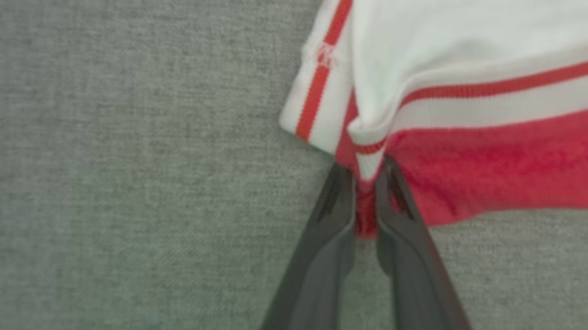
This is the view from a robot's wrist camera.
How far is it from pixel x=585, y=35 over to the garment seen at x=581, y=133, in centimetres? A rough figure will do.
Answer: 3
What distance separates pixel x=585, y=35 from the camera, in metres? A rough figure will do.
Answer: 0.09
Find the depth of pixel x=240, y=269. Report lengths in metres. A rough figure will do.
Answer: 0.10
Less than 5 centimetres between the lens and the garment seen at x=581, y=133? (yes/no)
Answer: No
